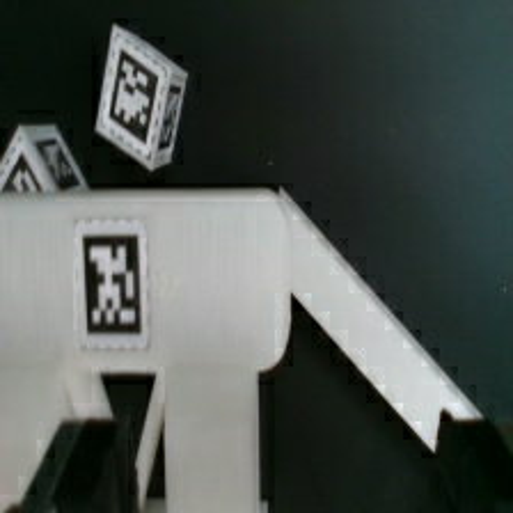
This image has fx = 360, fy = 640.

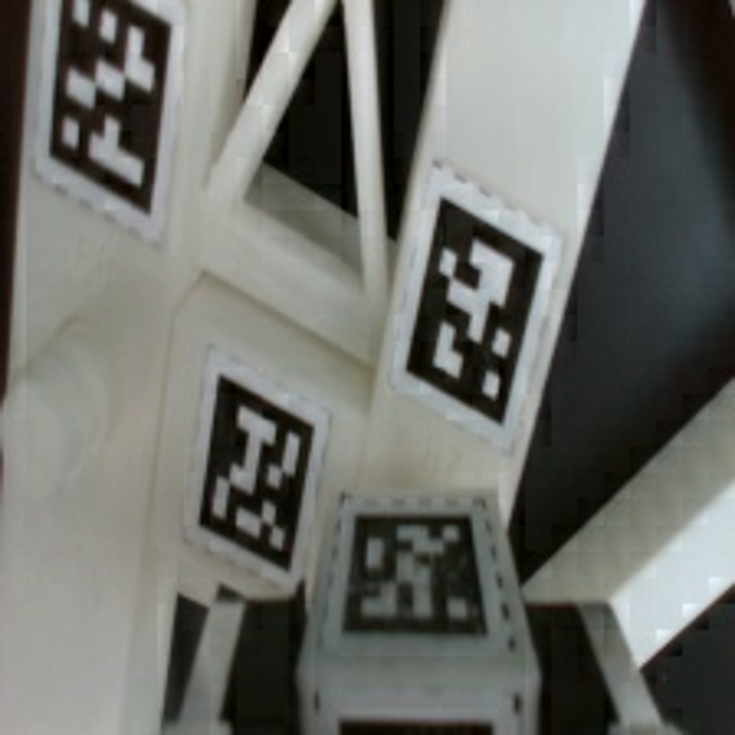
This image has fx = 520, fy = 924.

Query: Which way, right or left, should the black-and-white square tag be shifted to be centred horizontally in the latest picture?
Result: left
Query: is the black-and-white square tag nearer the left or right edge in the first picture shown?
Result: left
